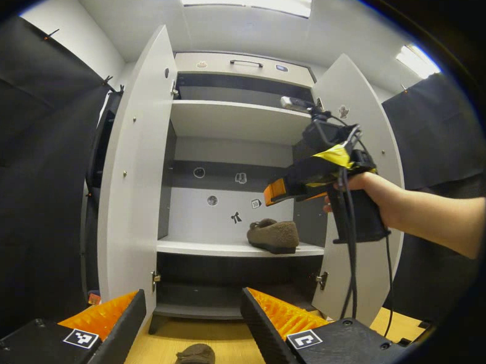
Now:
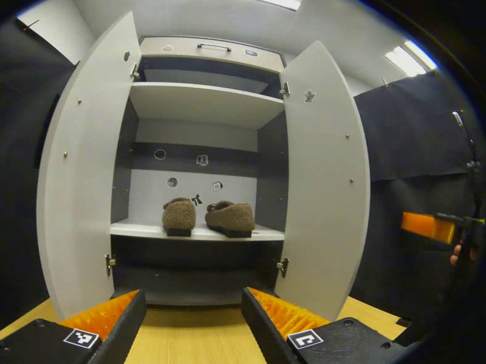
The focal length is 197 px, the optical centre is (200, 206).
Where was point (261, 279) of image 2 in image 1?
[300, 292]
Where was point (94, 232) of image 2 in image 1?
[143, 249]
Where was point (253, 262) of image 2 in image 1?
[294, 276]
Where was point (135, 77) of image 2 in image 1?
[175, 95]
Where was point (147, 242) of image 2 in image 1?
[189, 259]
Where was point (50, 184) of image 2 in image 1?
[111, 202]
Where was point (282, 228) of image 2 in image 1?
[322, 243]
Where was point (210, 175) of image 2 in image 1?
[248, 193]
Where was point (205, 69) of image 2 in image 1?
[239, 86]
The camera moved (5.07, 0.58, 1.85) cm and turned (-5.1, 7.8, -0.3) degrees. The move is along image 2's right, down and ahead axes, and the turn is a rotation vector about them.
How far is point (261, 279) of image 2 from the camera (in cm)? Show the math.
Same point in image 1: (300, 292)
Lens distortion: too large to triangulate
Estimated depth ≈ 63.1 cm
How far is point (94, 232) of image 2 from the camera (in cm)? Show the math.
Same point in image 1: (143, 249)
Lens distortion: too large to triangulate
Estimated depth ≈ 37.3 cm
